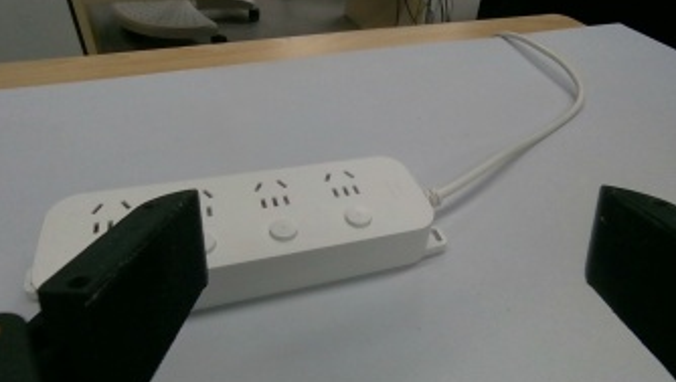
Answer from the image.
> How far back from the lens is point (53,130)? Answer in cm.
32.9 centimetres
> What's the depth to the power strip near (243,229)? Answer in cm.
23.0 centimetres
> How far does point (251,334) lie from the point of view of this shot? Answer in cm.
22.0 centimetres
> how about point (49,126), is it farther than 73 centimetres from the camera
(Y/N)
N
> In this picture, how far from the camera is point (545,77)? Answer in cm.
47.2 centimetres
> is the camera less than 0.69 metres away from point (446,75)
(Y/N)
Y
